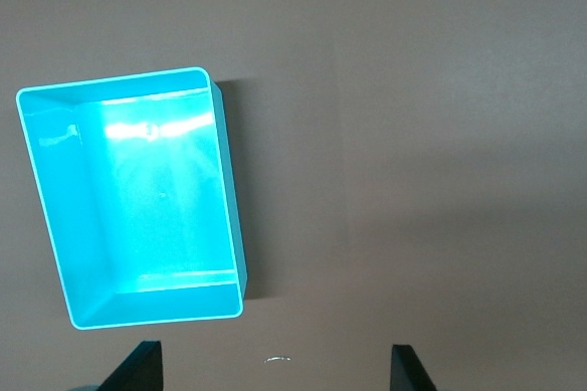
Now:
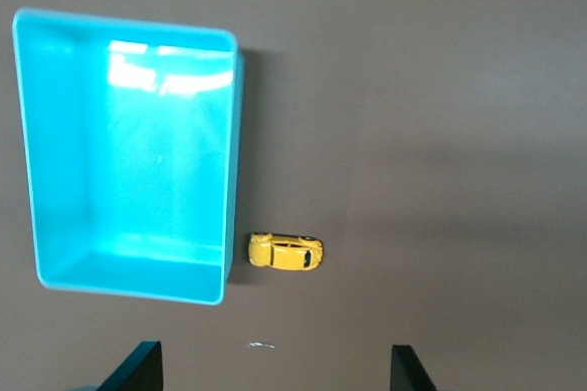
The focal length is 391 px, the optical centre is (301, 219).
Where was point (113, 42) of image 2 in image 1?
[105, 101]
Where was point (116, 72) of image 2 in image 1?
[111, 126]
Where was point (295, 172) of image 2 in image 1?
[288, 185]
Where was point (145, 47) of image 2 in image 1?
[134, 99]
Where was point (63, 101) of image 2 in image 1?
[70, 160]
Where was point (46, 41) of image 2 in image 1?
[47, 110]
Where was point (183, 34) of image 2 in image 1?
[163, 80]
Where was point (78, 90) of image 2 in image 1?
[82, 148]
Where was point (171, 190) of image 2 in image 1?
[178, 223]
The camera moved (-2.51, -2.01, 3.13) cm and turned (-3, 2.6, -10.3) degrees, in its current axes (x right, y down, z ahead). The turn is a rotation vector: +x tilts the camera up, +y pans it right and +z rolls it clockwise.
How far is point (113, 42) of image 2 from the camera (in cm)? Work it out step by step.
Match in image 1: (105, 101)
Lens distortion: small
Corrected for the turn = (105, 101) rotated by (3, -2.6, 10.3) degrees = (106, 39)
Disparity in x = 106 - 113 = -7 px, too small to triangulate
Estimated depth: about 50.2 cm
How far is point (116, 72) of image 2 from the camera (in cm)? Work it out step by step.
Match in image 1: (111, 126)
Lens distortion: small
Corrected for the turn = (111, 126) rotated by (3, -2.6, 10.3) degrees = (108, 66)
Disparity in x = 108 - 116 = -8 px, too small to triangulate
Estimated depth: about 51.9 cm
